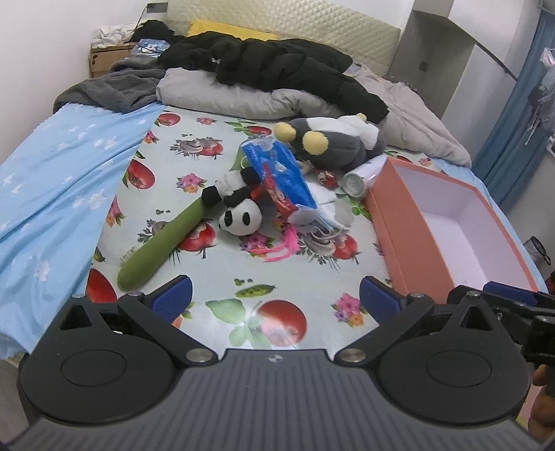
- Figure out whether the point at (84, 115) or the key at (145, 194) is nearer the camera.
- This image doesn't seem to have a key in it.
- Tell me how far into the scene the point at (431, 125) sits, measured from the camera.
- 101.9 centimeters from the camera.
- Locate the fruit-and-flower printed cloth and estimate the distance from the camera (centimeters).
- (194, 153), 54.8 centimeters
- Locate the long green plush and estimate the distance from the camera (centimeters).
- (163, 243), 34.2 centimeters
